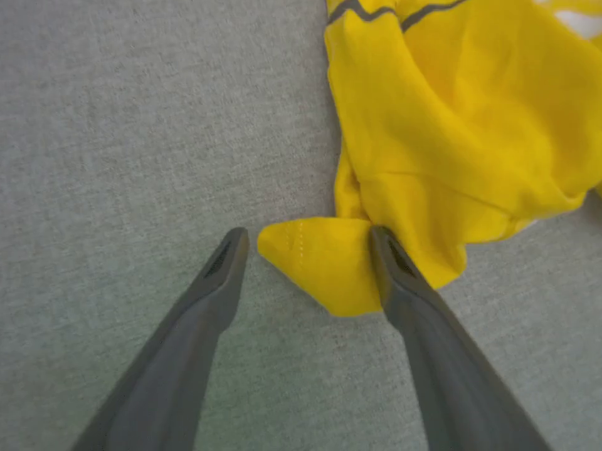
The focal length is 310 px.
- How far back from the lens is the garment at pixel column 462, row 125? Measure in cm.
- 9.4 cm
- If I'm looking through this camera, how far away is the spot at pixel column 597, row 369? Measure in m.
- 0.129 m
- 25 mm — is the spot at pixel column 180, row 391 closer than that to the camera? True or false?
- false
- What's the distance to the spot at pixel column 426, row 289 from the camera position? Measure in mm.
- 80 mm
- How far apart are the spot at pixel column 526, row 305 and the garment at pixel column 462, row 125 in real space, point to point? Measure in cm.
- 8.3 cm
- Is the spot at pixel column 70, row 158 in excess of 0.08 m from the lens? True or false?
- true
